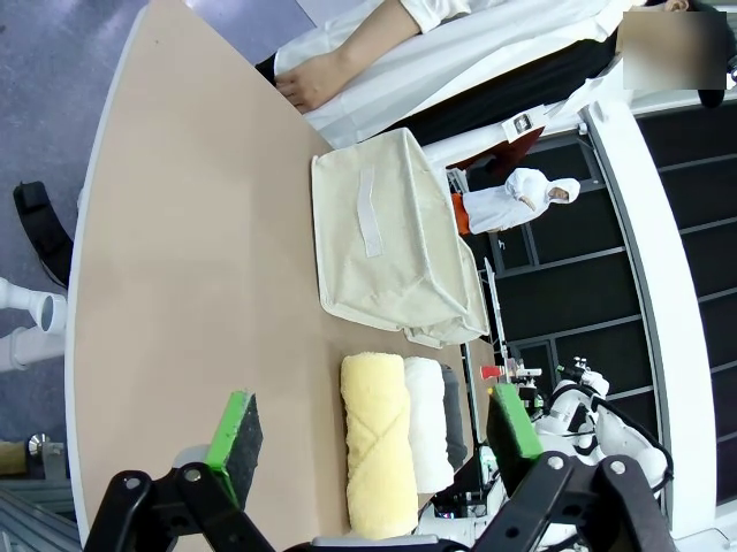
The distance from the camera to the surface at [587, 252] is 3840 mm.
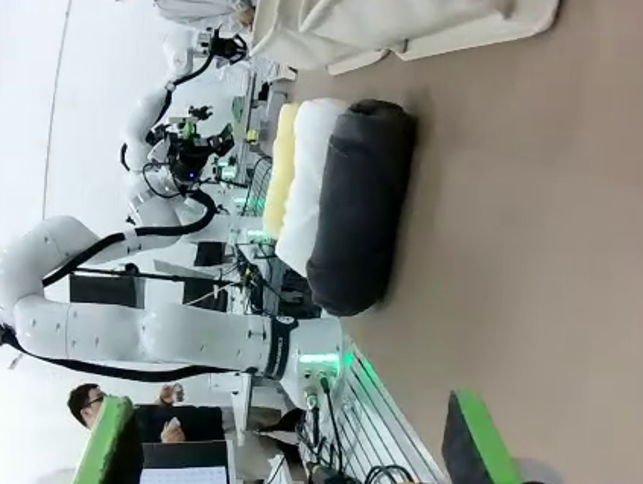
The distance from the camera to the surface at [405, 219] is 530 mm.
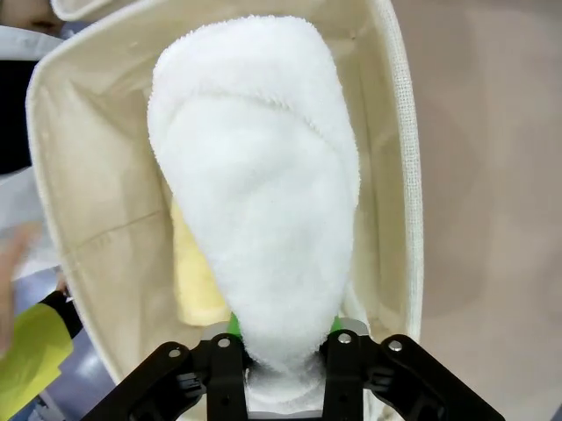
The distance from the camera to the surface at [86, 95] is 197 mm.
